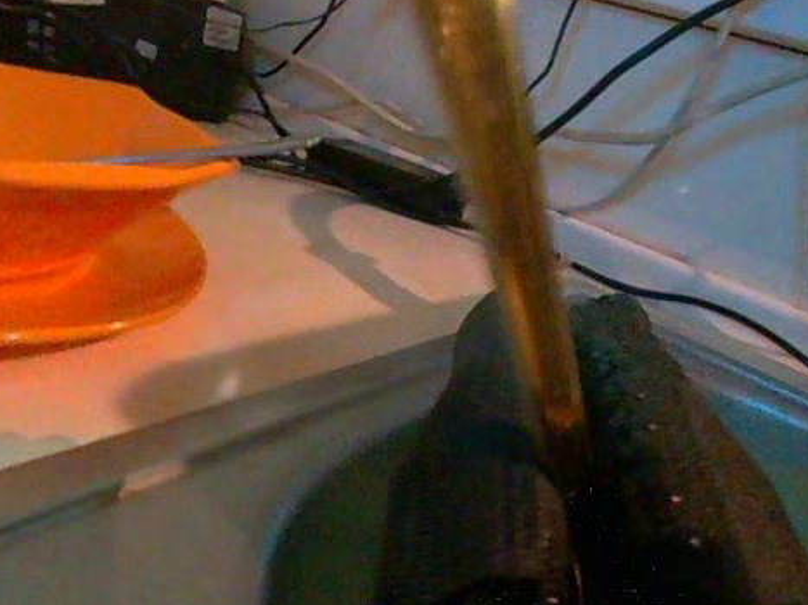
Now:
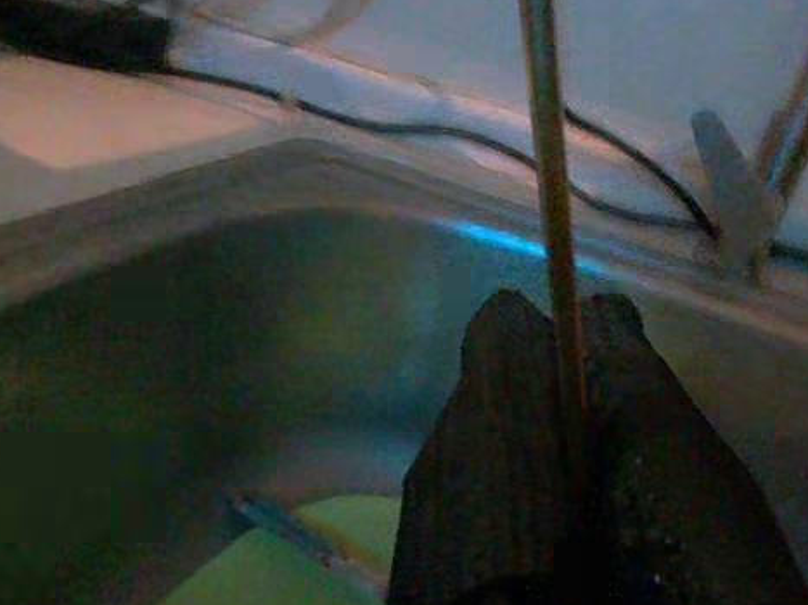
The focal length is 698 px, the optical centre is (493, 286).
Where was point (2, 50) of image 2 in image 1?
[354, 200]
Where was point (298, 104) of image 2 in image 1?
[571, 265]
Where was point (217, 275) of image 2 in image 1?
hidden
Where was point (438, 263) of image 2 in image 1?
hidden
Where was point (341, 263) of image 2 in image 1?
hidden
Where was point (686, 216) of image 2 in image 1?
out of view
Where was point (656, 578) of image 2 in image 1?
on the gripper
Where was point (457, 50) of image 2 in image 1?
[718, 236]
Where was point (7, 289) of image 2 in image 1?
[431, 392]
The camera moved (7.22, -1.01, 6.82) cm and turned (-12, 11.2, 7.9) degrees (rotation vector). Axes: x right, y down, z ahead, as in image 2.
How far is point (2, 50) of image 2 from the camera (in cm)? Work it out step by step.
Match in image 1: (354, 200)
Lens distortion: small
With the camera's turn undone = (354, 200) rotated by (12, -11.2, -7.9) degrees = (171, 67)
Disparity in x = 171 − 2 = 169 px
Pixels from centre = 171 − 493 = -322 px
Depth = (focal length × move right − pixels from centre × move ahead) / disparity = (698 × 7.22 − (-322) × 6.82) / 169 = (5039.56 − (-2196.04)) / 169 = 7235.6 / 169 = 42.8 cm
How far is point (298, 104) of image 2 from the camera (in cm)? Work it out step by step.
Match in image 1: (571, 265)
Lens distortion: small
With the camera's turn undone = (571, 265) rotated by (12, -11.2, -7.9) degrees = (420, 114)
Disparity in x = 420 − 298 = 122 px
Pixels from centre = 420 − 493 = -73 px
Depth = (focal length × move right − pixels from centre × move ahead) / disparity = (698 × 7.22 − (-73) × 6.82) / 122 = (5039.56 − (-497.86)) / 122 = 5537.42 / 122 = 45.4 cm
